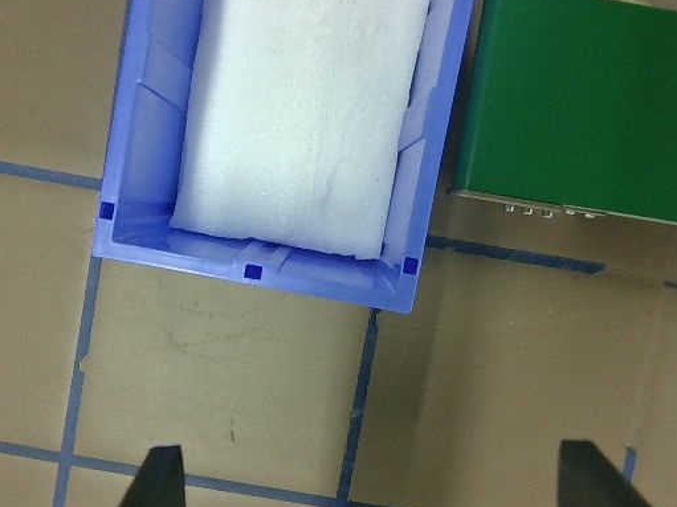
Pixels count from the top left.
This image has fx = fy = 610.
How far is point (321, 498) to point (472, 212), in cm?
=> Around 27.8 centimetres, point to point.
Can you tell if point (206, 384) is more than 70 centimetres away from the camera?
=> No
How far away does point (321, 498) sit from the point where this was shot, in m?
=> 0.536 metres or so.
